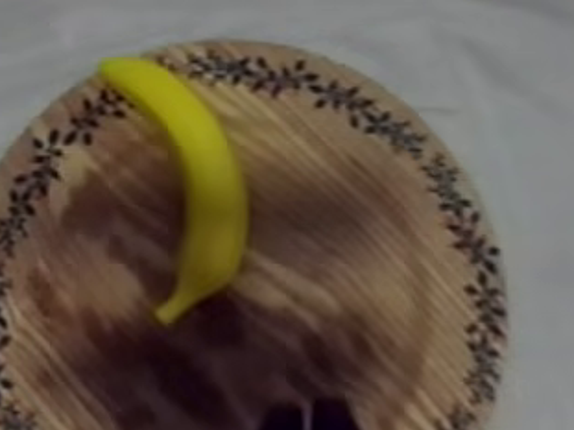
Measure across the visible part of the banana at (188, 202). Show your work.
Physical size ~ 12.3 cm
Endpoints: (157, 66), (210, 294)
Apparent size = sqrt((210 - 157)**2 + (294 - 66)**2) = 234 px
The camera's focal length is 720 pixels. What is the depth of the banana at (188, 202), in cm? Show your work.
Depth = focal length * physical size / apparent size = 720 * 12.3 / 234 = 37.8 cm
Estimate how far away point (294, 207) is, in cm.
40.1
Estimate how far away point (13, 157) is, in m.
0.36
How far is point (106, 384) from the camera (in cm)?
36.2
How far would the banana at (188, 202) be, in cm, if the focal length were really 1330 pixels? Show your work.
Depth = focal length * physical size / apparent size = 1330 * 12.3 / 234 = 69.9 cm
